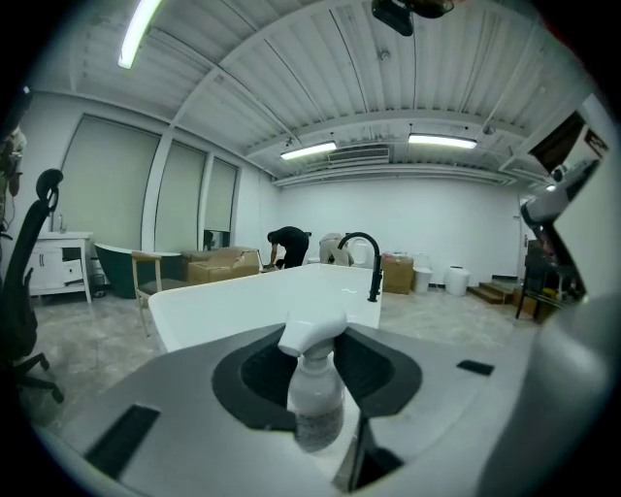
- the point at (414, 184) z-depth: 280 centimetres
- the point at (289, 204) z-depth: 420 centimetres
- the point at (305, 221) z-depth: 398 centimetres
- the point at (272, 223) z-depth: 416 centimetres
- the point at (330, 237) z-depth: 207 centimetres
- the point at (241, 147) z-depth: 274 centimetres
